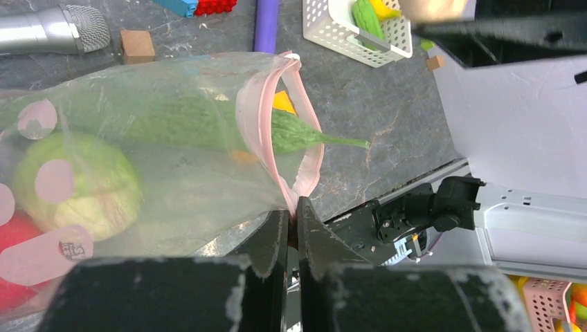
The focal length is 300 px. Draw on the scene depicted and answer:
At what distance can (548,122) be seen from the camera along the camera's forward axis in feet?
2.09

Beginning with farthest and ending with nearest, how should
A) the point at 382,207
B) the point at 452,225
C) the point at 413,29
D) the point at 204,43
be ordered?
the point at 382,207, the point at 452,225, the point at 204,43, the point at 413,29

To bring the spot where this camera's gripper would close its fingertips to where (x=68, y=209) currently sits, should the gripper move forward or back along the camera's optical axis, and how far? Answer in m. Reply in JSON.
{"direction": "forward", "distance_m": 0.083}

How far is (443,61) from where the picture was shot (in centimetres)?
74.3

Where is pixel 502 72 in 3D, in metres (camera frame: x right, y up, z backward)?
(0.467, 0.216, -0.676)

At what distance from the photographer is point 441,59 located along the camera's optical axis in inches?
29.01

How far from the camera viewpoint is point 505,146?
2.322 ft

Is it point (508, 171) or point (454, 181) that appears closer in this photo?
point (454, 181)

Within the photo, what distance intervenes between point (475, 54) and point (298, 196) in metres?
0.19

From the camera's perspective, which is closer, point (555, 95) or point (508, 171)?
point (555, 95)

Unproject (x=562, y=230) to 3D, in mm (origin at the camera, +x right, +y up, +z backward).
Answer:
(371, -90, -416)

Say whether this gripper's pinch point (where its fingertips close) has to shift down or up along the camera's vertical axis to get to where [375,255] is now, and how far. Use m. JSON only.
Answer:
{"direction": "down", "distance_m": 0.143}

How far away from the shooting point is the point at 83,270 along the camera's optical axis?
0.03m

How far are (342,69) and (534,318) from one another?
76.1 cm

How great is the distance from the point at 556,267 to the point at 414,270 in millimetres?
925

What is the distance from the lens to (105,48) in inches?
13.63

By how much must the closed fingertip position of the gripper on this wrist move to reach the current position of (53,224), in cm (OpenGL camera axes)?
(-18.8, -2.6, -8.1)

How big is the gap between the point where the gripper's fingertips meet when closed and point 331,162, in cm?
37.7

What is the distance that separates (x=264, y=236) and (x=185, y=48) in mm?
383

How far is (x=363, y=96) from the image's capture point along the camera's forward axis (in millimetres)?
595

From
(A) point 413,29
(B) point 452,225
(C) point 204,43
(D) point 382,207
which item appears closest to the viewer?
(A) point 413,29

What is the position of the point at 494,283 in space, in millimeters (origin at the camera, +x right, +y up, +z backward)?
(21, -13, -32)

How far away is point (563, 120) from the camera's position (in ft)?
2.02

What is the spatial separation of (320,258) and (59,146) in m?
0.25

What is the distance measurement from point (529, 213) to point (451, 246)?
0.934ft

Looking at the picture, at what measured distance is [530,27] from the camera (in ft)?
0.59

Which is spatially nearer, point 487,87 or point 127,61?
point 127,61
